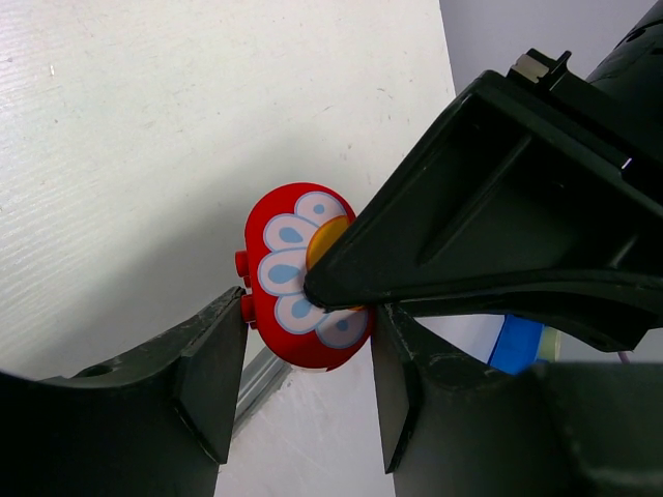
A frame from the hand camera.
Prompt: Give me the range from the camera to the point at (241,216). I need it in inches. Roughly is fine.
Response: Looks like 14 inches.

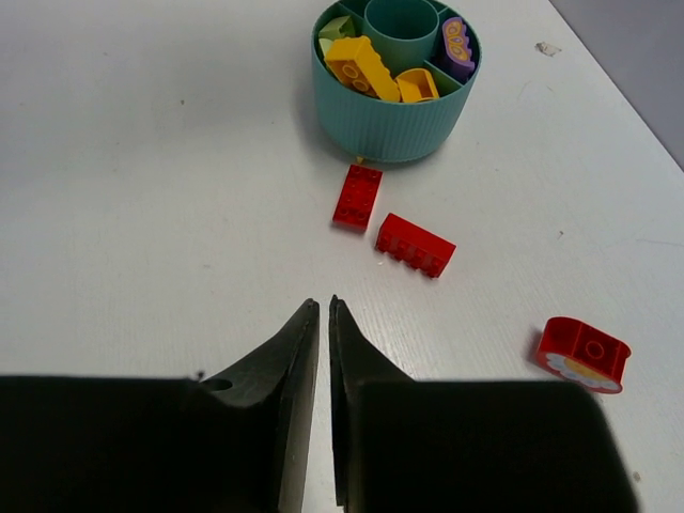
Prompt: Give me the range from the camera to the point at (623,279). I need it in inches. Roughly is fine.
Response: Looks like 15 inches.

